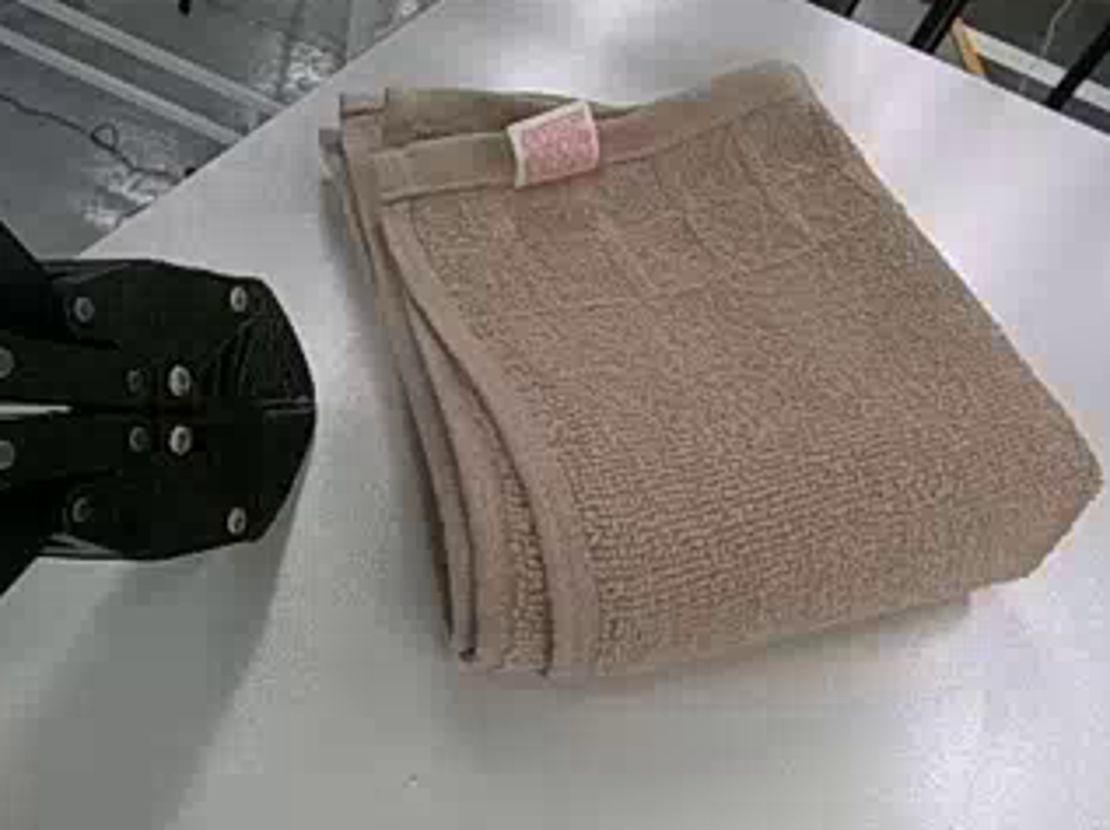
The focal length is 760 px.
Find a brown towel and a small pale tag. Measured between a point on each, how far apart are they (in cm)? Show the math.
Brown towel: pixel (754, 450), depth: about 19.7 cm
Small pale tag: pixel (555, 138), depth: about 27.7 cm
Difference in the image plane: about 12.2 cm
Depth difference = 27.7 - 19.7 = 8.0 cm
Total distance = sqrt(difference in the image plane^2 + depth difference^2) = sqrt(12.2^2 + 8.0^2) = 14.6 cm
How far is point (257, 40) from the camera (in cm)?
197.5
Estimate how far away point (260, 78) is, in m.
1.870
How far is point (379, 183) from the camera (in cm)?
25.3
